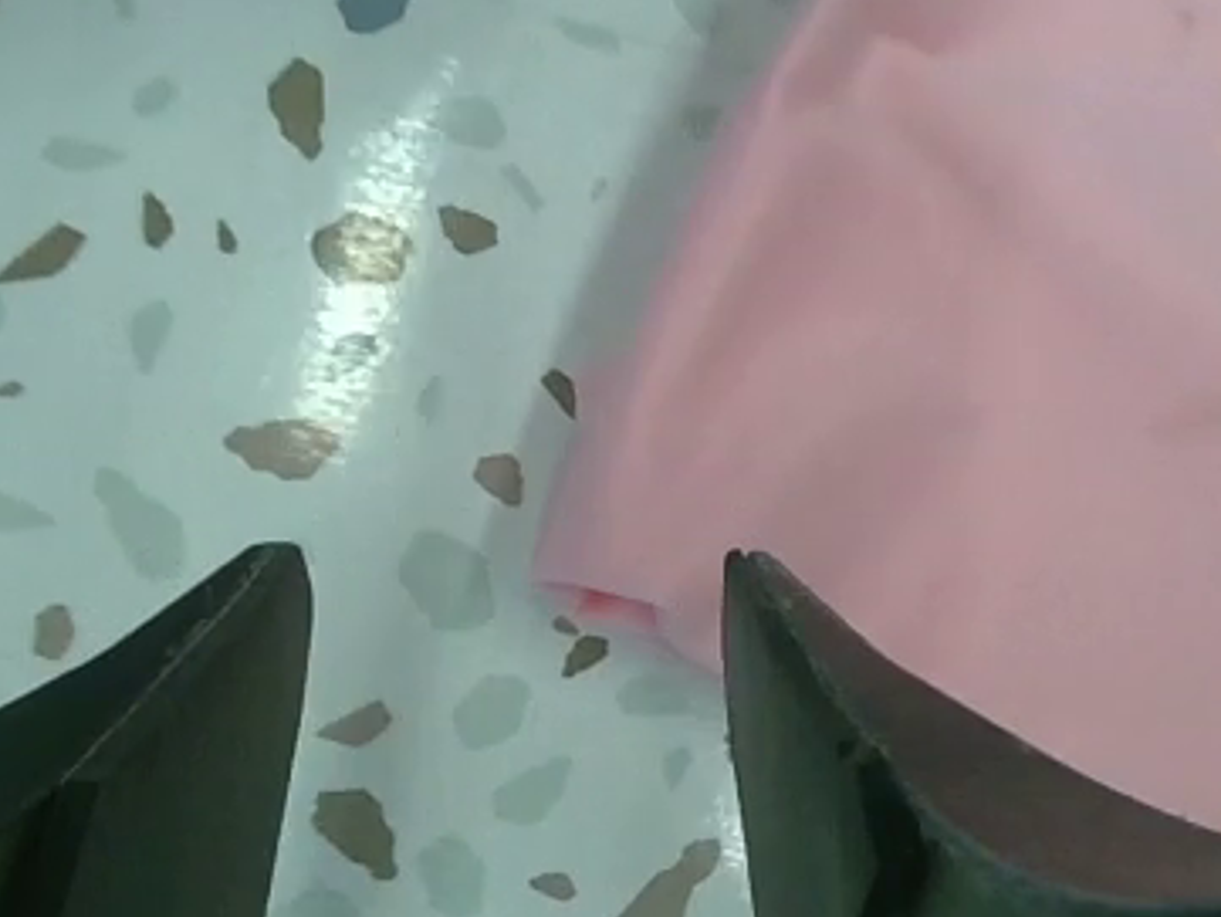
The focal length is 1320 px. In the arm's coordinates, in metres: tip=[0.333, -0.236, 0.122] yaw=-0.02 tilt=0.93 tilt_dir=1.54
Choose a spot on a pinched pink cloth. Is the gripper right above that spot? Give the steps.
Pinched pink cloth: pixel (1151, 299)
Spot straight below the gripper: (520, 537)
Offset right in the picture ≈ 0.114 m
Offset up in the picture ≈ 0.044 m
Picture right, in the arm's axes = (cos(yaw), sin(yaw)) = (cos(-0.02), sin(-0.02)) = (1.000, -0.020)
Picture up, in the arm's axes = (-sin(yaw), cos(yaw)) = (0.020, 1.000)
Move = offset right × picture right + offset up × picture up = 0.114 × (1.000, -0.020) + 0.044 × (0.020, 1.000) = (0.115, 0.042) m
New position = tip + move = (0.333, -0.236) + (0.115, 0.042) = (0.448, -0.194) m
Length of the move = √(0.115² + 0.042²) = 0.122 m
Lined up (within 0.02 m)? 0.122 ≥ 0.02, so no
